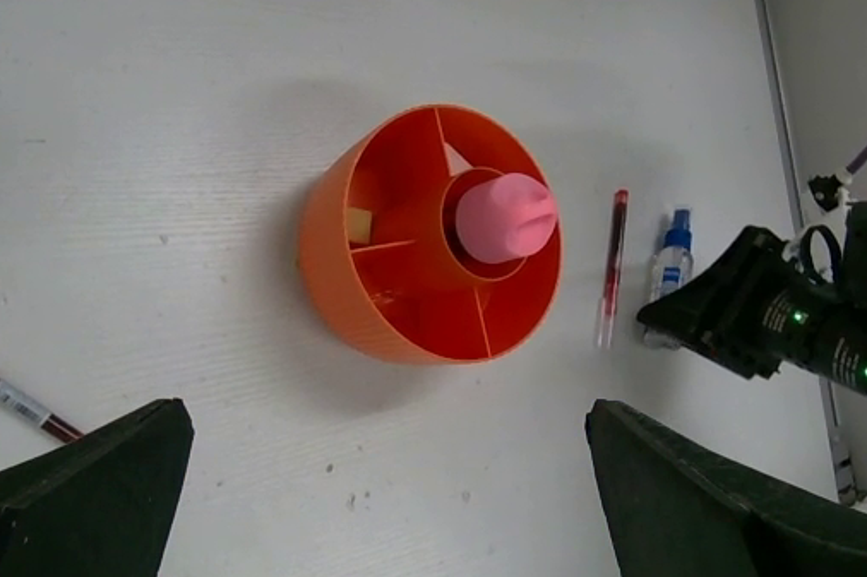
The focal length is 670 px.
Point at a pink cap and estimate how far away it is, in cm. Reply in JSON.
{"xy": [506, 218], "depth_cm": 32.6}
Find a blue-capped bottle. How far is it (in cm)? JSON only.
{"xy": [674, 262], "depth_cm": 57.8}
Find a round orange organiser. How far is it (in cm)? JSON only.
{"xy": [396, 283], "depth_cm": 40.8}
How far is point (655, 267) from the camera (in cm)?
58.1
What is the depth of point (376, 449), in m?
0.449
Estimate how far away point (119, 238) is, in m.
0.379
